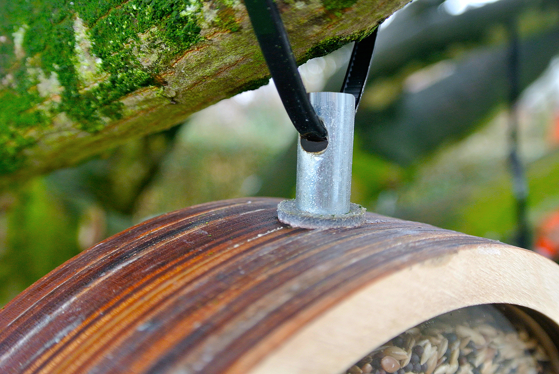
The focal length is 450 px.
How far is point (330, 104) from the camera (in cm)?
9.2
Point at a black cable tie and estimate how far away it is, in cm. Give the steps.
Pixel: (359, 66)
Opposite edges: (355, 110), (377, 26)
Apparent size = √((377 − 355)² + (110 − 26)²) = 87 px
Physical size ≈ 2.0 cm
Distance from the camera = focal length × physical size / apparent size = 450 × 2.0 / 87 = 10.3 cm
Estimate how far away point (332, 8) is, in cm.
8.0
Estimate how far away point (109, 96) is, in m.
0.104
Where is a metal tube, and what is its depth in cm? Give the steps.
Pixel: (330, 161)
Opposite edges: (318, 214), (337, 92)
Apparent size = √((337 − 318)² + (214 − 92)²) = 123 px
Physical size ≈ 2.6 cm
Distance from the camera = focal length × physical size / apparent size = 450 × 2.6 / 123 = 9.5 cm
